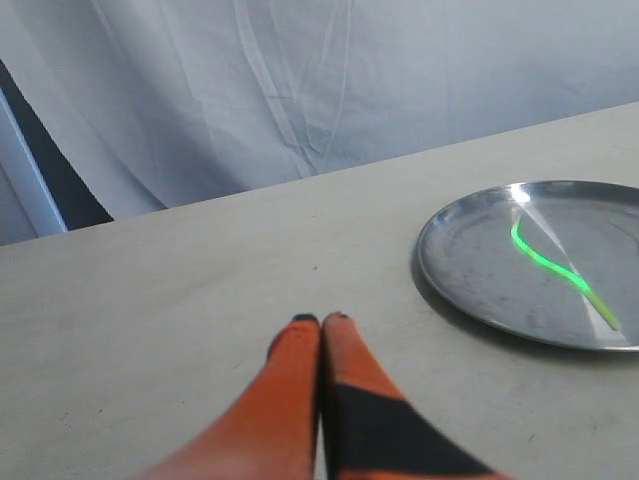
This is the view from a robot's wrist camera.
[request] Can you tell me whether the spot at pixel (342, 462) or the spot at pixel (616, 193) is closer to the camera? Answer in a sentence.
[reply] Of the spot at pixel (342, 462) and the spot at pixel (616, 193), the lower depth value goes to the spot at pixel (342, 462).
[request] How far away from the viewer does the spot at pixel (433, 104) sit? (in mm) Answer in a sentence.
[reply] The spot at pixel (433, 104) has a depth from the camera of 835mm.
[request] Give me the depth of the spot at pixel (437, 90). (in mm) Answer in a sentence.
[reply] The depth of the spot at pixel (437, 90) is 827mm.
[request] Work out how much farther the spot at pixel (357, 85) lies from the camera than the spot at pixel (123, 441) does. (in mm) Answer in a sentence.
[reply] Relative to the spot at pixel (123, 441), the spot at pixel (357, 85) is further back by 469mm.
[request] Camera-to-spot at pixel (540, 313) range? (in mm) Answer in a sentence.
[reply] Looking through the camera, the spot at pixel (540, 313) is about 388mm away.
[request] Now find how far the spot at pixel (433, 104) is from the spot at pixel (123, 441). (in mm) Answer in a sentence.
[reply] Going straight from the spot at pixel (123, 441) to the spot at pixel (433, 104) covers 685mm.
